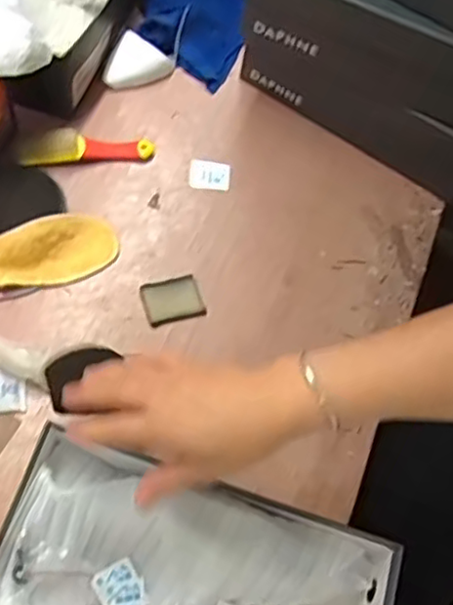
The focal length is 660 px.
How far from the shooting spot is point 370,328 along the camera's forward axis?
698 millimetres

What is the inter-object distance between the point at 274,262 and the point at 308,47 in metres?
0.224

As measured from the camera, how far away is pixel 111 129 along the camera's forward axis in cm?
77.0

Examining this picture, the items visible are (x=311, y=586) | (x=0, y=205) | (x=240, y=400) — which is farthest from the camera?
(x=0, y=205)

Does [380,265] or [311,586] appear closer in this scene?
[311,586]

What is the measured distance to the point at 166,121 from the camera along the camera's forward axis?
2.545 feet

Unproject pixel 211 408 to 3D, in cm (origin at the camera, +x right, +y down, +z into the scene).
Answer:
(-1.0, 6.8, 43.1)

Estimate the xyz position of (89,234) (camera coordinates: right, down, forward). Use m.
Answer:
(-0.143, -0.070, 0.680)

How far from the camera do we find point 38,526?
495mm

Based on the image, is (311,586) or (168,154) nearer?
(311,586)

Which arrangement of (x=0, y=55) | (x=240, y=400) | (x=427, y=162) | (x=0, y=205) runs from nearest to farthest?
1. (x=240, y=400)
2. (x=0, y=55)
3. (x=0, y=205)
4. (x=427, y=162)

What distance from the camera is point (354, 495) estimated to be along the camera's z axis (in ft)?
2.031

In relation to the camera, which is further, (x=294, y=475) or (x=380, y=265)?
(x=380, y=265)

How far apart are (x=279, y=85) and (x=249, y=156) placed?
0.324 ft

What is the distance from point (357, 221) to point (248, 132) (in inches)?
6.55

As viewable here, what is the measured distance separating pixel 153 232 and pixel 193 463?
336mm

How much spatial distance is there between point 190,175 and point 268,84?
6.19 inches

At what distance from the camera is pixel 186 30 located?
0.808m

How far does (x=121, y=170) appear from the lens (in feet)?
2.450

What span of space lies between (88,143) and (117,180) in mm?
52

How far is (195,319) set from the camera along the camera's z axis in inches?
26.74

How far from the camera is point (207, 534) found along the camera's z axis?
512 millimetres

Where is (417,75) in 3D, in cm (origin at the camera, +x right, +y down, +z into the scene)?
(18.5, -22.1, 66.5)
